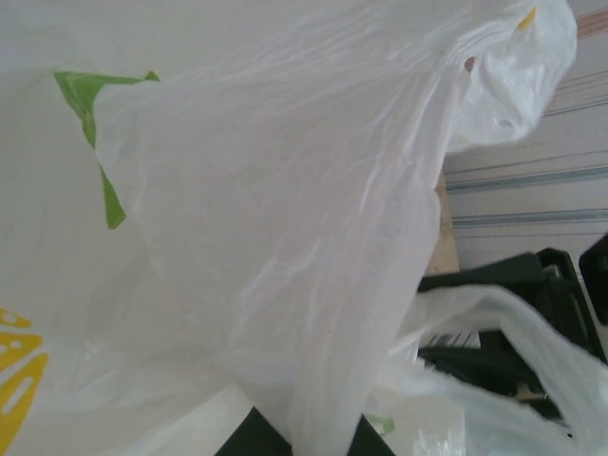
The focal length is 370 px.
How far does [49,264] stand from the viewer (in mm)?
225

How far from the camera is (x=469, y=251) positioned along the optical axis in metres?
0.767

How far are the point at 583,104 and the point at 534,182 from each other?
0.463 ft

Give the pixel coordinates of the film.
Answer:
[285, 237]

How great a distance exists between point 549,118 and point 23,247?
72.9 centimetres

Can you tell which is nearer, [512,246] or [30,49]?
[30,49]

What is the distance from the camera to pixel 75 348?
225 mm

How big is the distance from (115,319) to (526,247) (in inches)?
28.17

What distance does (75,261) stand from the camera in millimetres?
234

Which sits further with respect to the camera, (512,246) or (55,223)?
(512,246)

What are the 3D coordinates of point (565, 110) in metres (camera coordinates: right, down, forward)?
(0.433, -0.187, 0.596)

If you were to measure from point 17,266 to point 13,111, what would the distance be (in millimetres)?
92

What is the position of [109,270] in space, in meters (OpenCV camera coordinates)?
(-0.127, 0.030, 0.245)

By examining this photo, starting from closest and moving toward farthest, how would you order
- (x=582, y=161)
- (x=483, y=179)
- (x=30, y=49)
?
(x=30, y=49)
(x=582, y=161)
(x=483, y=179)

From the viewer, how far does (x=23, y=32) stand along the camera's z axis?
8.71 inches

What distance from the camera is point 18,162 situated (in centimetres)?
21.9

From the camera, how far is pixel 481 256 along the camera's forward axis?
0.756 meters

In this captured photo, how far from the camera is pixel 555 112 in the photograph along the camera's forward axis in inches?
23.83
